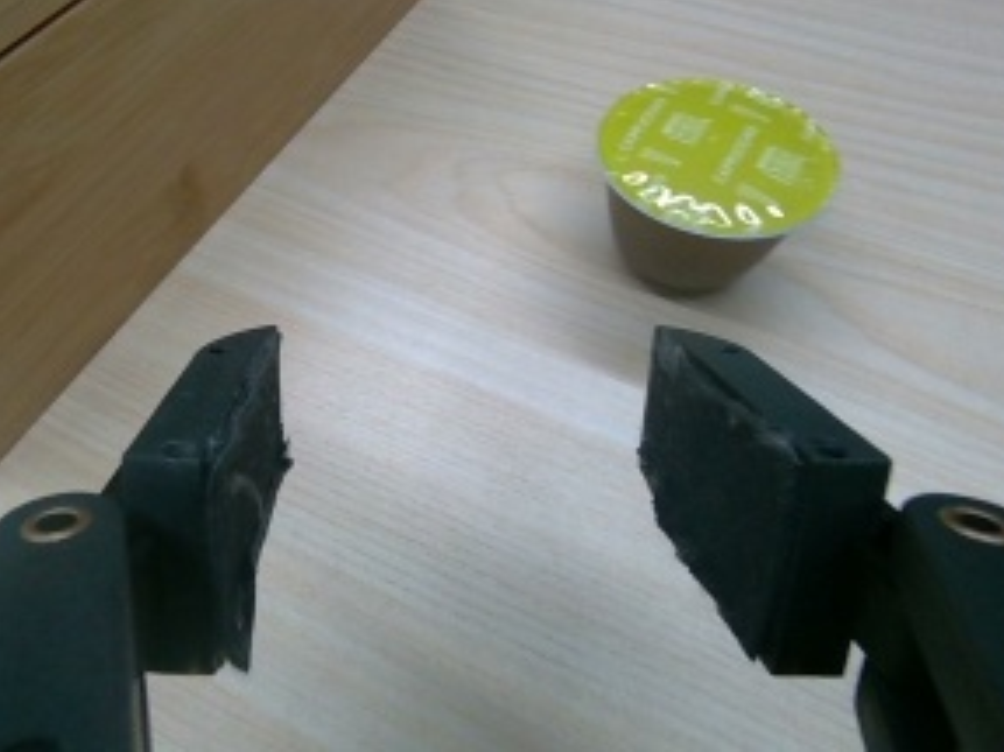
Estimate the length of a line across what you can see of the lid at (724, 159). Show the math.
Physical size ≈ 5.1 cm
Opposite edges: (603, 159), (837, 159)
Apparent size = 837 - 603 = 234 px
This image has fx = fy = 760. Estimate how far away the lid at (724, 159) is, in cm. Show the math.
Distance from the camera = focal length * physical size / apparent size = 760 * 5.1 / 234 = 16.6 cm
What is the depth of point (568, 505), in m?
0.16
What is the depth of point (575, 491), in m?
0.16
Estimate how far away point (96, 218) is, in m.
0.17
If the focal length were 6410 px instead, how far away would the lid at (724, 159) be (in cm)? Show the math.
Distance from the camera = focal length * physical size / apparent size = 6410 * 5.1 / 234 = 139.7 cm
